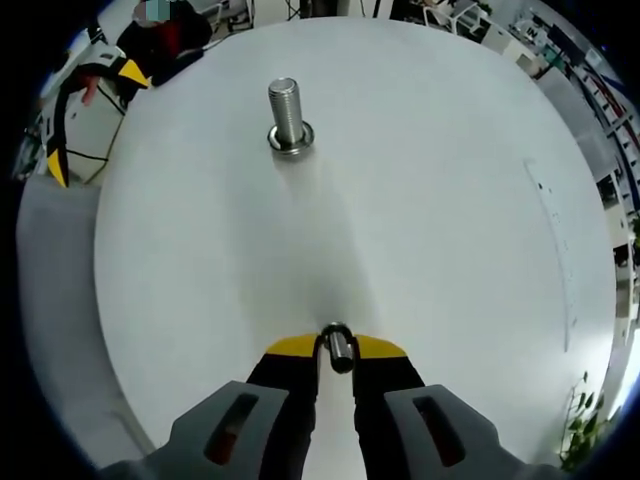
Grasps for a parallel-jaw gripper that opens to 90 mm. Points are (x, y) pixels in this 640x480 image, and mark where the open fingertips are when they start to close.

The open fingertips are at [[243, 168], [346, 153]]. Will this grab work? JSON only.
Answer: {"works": false, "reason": "misses"}

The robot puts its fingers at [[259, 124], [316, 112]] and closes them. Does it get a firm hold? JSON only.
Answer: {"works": true}

